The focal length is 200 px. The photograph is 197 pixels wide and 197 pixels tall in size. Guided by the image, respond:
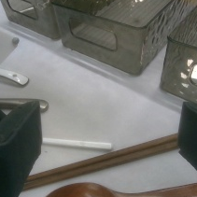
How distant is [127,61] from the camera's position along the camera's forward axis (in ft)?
0.911

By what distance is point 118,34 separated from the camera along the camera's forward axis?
25.4cm

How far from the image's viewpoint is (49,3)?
0.309 meters

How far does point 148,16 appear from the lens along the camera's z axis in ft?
1.274

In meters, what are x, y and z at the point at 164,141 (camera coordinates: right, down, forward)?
(0.072, 0.047, 0.222)

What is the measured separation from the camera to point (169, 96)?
0.263m

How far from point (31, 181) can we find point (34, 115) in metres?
0.148

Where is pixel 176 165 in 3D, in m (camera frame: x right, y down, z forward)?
(0.078, 0.067, 0.205)

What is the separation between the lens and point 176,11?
11.88 inches

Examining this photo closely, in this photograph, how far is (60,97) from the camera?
0.905 ft

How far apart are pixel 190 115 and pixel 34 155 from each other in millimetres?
71

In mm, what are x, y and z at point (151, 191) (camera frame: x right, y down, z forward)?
(48, 84, 183)

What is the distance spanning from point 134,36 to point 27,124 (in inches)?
7.81

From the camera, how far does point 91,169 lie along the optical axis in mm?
208

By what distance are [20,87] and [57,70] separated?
6.1 cm

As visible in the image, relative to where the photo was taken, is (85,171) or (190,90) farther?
(190,90)

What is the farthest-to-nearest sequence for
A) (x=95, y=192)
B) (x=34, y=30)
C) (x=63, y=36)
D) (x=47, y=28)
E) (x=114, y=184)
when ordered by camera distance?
(x=34, y=30)
(x=47, y=28)
(x=63, y=36)
(x=114, y=184)
(x=95, y=192)

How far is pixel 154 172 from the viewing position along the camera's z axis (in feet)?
0.664

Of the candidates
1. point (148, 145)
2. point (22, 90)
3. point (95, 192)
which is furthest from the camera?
point (22, 90)

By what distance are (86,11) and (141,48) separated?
0.172 metres

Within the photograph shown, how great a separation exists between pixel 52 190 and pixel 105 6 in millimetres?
356

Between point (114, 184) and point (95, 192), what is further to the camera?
point (114, 184)

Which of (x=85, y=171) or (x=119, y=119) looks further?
(x=119, y=119)
